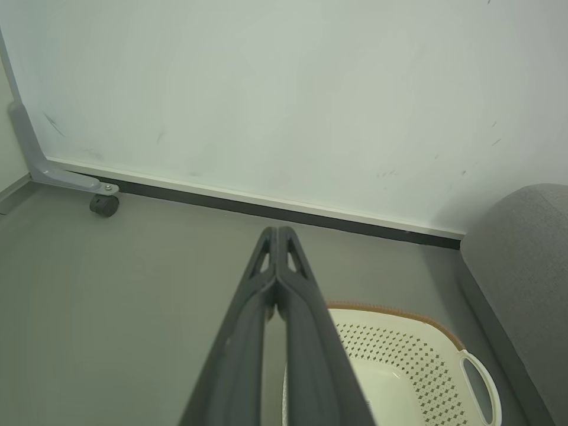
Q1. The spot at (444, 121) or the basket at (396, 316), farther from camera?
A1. The spot at (444, 121)

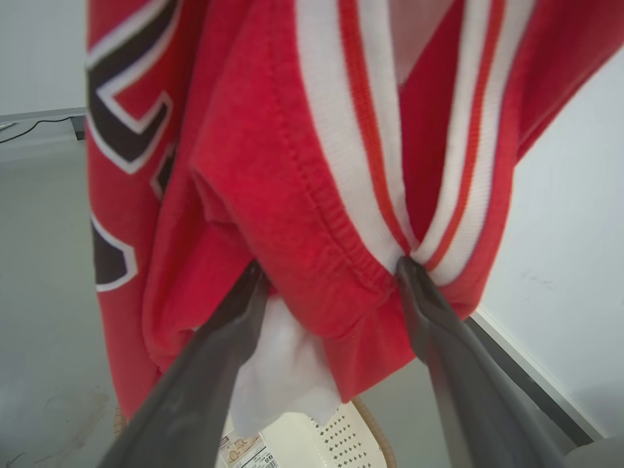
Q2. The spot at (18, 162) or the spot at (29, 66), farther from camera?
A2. The spot at (18, 162)

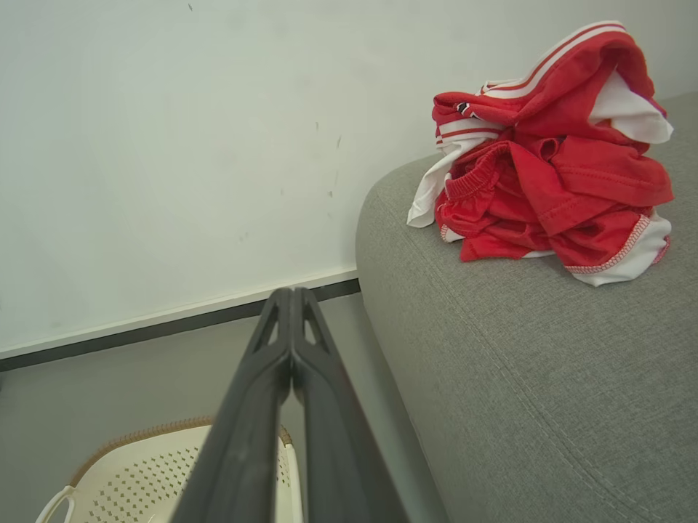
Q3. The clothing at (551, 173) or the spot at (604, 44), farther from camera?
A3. The clothing at (551, 173)

